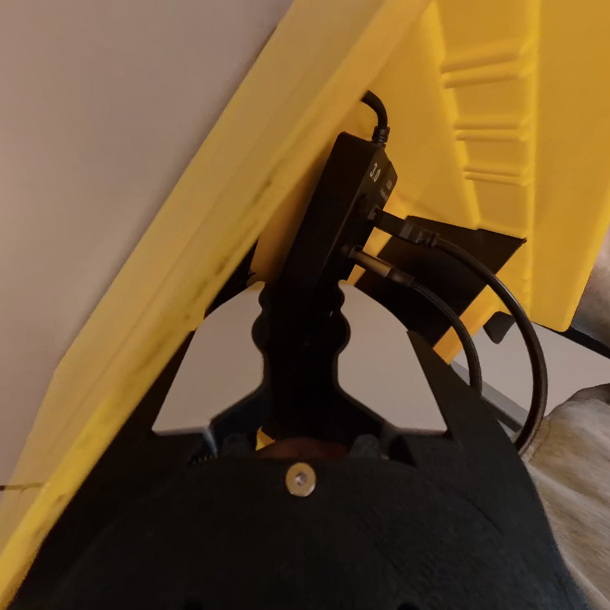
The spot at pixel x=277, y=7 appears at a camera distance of 10.3cm.
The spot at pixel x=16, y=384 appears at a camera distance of 11.9cm.
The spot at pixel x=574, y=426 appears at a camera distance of 27.0cm.
